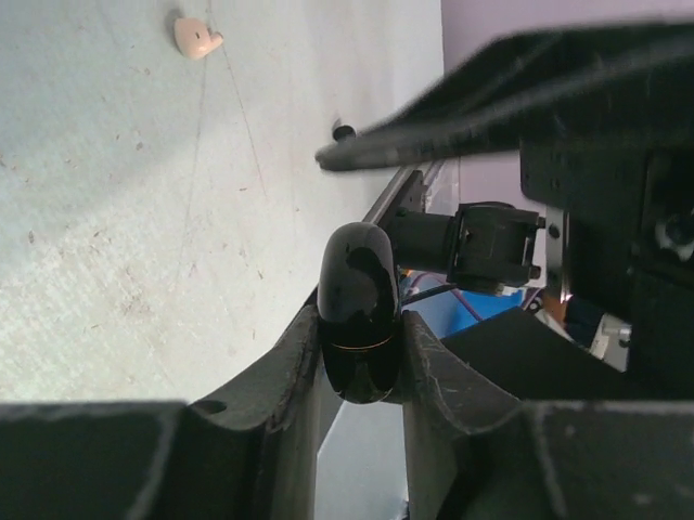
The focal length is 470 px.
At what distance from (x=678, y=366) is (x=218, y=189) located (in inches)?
8.87

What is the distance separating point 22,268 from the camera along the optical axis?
0.570ft

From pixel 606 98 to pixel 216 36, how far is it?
0.20 meters

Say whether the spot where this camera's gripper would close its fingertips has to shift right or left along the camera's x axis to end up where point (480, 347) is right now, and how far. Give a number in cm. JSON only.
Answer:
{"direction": "right", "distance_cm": 4.6}

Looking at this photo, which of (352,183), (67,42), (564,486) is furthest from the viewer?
(352,183)

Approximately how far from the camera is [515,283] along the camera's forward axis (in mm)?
417

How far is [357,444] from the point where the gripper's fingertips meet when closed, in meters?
0.39

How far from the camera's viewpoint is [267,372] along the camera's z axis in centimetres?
9.3

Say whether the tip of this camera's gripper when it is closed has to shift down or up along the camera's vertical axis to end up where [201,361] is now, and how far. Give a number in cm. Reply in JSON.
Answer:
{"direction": "down", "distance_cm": 3.9}

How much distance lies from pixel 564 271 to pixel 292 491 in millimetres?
143

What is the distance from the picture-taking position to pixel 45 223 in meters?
0.18

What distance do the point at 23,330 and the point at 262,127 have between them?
0.17 meters

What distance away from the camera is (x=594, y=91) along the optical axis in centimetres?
10.1

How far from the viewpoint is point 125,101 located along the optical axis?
203 millimetres

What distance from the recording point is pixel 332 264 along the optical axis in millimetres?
127

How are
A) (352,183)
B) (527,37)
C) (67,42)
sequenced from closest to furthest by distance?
(527,37), (67,42), (352,183)

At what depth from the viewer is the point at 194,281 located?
0.25m

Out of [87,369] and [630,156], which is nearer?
[630,156]

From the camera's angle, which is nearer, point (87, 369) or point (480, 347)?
point (480, 347)

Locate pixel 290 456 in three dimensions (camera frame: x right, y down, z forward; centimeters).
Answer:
(-0.9, 3.1, 7.4)

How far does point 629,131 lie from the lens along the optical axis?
0.332 ft

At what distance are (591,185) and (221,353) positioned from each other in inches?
8.62

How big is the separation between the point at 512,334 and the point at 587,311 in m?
0.03

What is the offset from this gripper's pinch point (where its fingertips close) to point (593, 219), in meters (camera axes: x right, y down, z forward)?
(0.078, -0.032, 0.004)

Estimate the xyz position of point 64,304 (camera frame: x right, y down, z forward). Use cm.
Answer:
(-11.2, 1.8, 19.0)

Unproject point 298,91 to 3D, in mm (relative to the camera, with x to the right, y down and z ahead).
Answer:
(-33, -115, 321)
